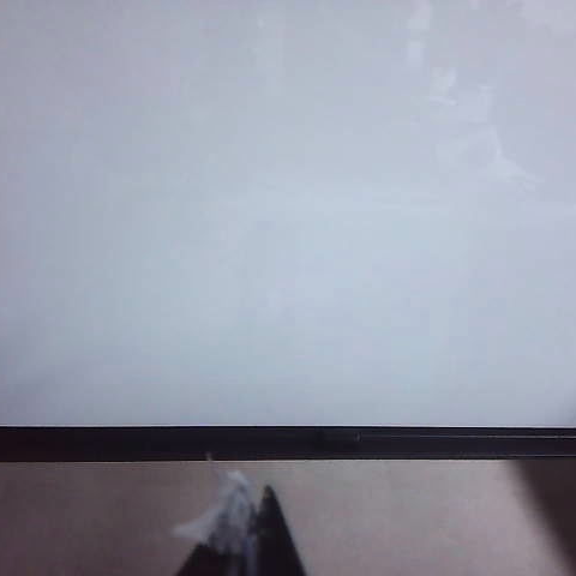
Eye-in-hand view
how far is the hand from the whiteboard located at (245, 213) at the finger tips

29.7 cm

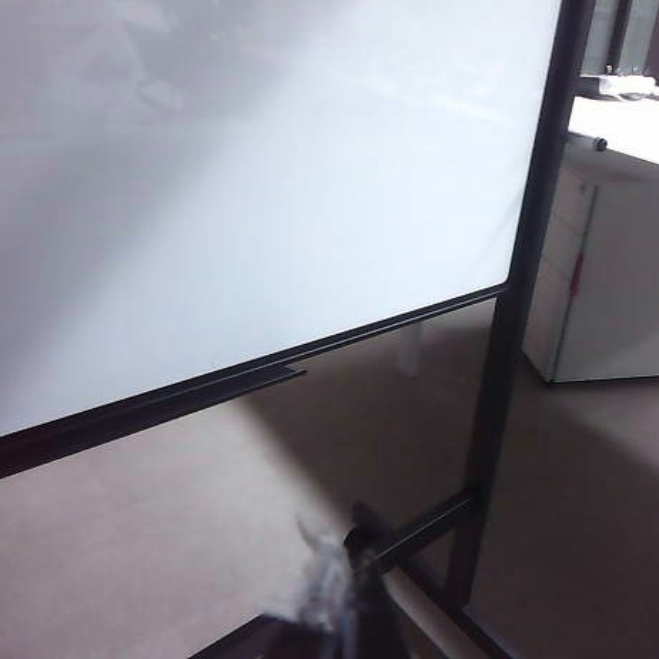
how far is the hand from the whiteboard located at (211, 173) at the finger tips

40.3 cm

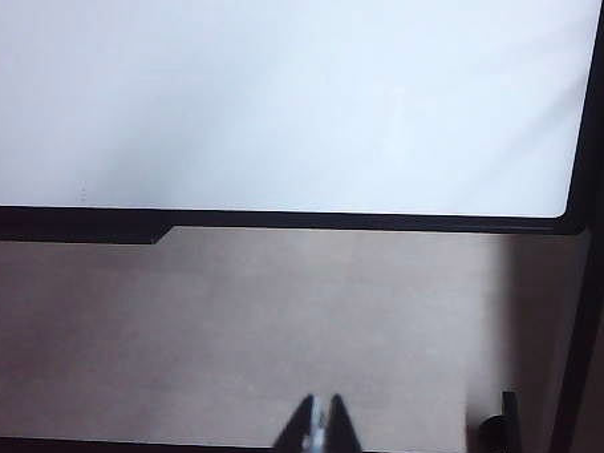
how far is the hand from the whiteboard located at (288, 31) at the finger tips

32.5 cm

